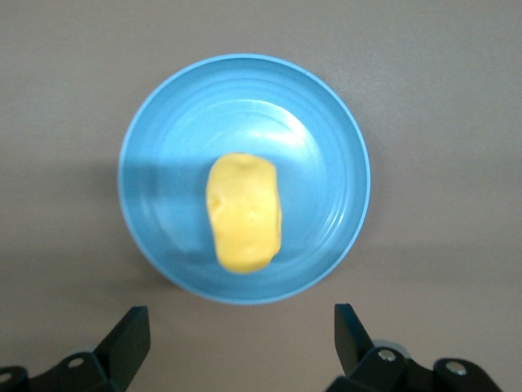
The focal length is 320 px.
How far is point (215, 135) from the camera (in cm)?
25.7
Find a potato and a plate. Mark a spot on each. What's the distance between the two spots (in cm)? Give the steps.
Potato: pixel (243, 212), depth ≈ 22.1 cm
Plate: pixel (155, 122), depth ≈ 24.8 cm
Gap in the image plane ≈ 9.9 cm
Depth gap = 24.8 - 22.1 = 2.7 cm
Distance = sqrt(gap in the image plane^2 + depth gap^2) = sqrt(9.9^2 + 2.7^2) = 10.3 cm
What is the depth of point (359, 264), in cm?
27.9
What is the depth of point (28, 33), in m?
0.251
